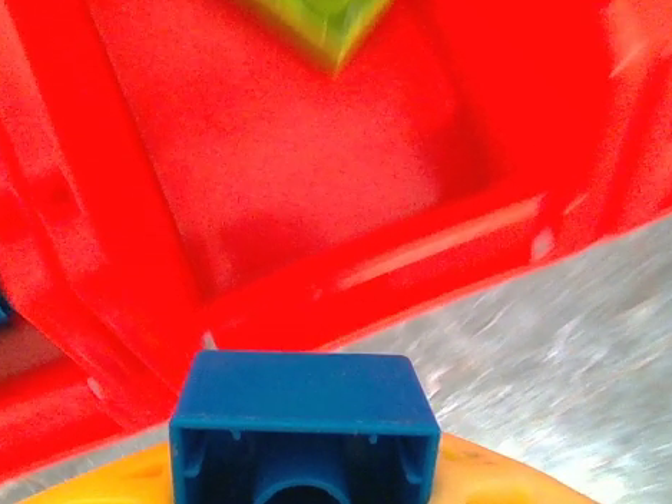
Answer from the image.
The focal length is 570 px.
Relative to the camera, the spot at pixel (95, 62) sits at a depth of 0.15 m.
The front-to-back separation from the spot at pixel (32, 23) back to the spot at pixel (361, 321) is 0.04 m.
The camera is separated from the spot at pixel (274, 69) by 0.18 m.
